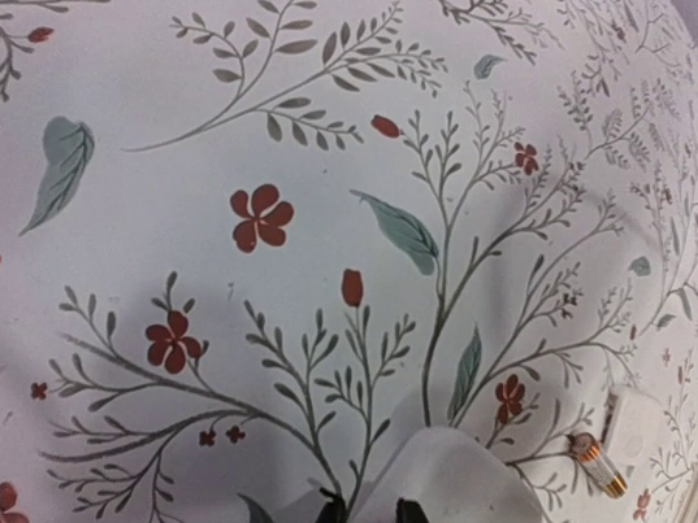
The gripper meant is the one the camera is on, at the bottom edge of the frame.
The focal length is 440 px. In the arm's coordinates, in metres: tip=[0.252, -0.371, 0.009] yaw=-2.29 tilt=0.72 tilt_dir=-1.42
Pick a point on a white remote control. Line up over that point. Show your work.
White remote control: pixel (490, 501)
Where the gripper would land: (371, 518)
Offset right in the image ~ 0.043 m
Offset up in the image ~ -0.008 m, ignoring height (the point only appears above the landing spot because of the viewpoint)
Image right, in the arm's axes = (cos(yaw), sin(yaw)) = (cos(-2.29), sin(-2.29)) = (-0.659, -0.752)
Image up, in the arm's axes = (-sin(yaw), cos(yaw)) = (0.752, -0.659)
Move = offset right * image right + offset up * image up = 0.043 * (-0.659, -0.752) + (-0.008) * (0.752, -0.659) = (-0.034, -0.027) m
Goal = tip + move = (0.252, -0.371) + (-0.034, -0.027) = (0.218, -0.398) m
Length of the move = sqrt((-0.034)**2 + (-0.027)**2) = 0.043 m
Lined up already (within 0.02 m)? 0.043 >= 0.02, so no
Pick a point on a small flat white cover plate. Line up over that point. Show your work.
Small flat white cover plate: pixel (633, 430)
Where the gripper would land: (371, 518)
Offset right in the image ~ 0.141 m
Offset up in the image ~ -0.004 m
Image right, in the arm's axes = (cos(yaw), sin(yaw)) = (cos(-2.29), sin(-2.29)) = (-0.659, -0.752)
Image up, in the arm's axes = (-sin(yaw), cos(yaw)) = (0.752, -0.659)
Move = offset right * image right + offset up * image up = 0.141 * (-0.659, -0.752) + (-0.004) * (0.752, -0.659) = (-0.096, -0.103) m
Goal = tip + move = (0.252, -0.371) + (-0.096, -0.103) = (0.156, -0.474) m
Length of the move = sqrt((-0.096)**2 + (-0.103)**2) = 0.141 m
Lined up already (within 0.02 m)? 0.141 >= 0.02, so no
